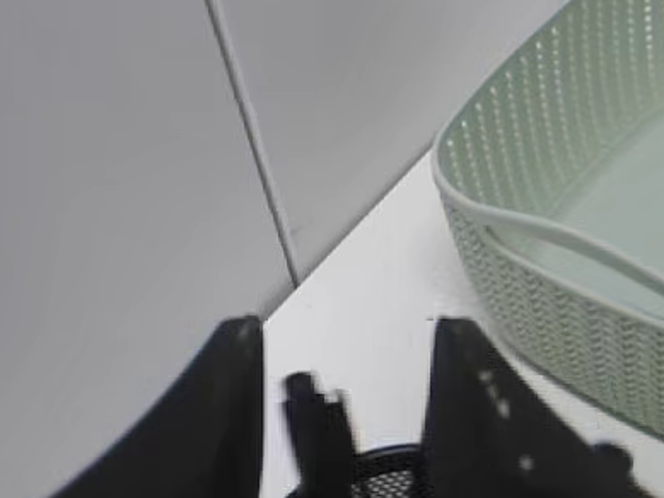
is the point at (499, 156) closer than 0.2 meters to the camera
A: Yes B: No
B
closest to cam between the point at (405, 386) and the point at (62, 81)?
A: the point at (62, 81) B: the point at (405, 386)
A
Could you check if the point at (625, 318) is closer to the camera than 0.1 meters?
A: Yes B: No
B
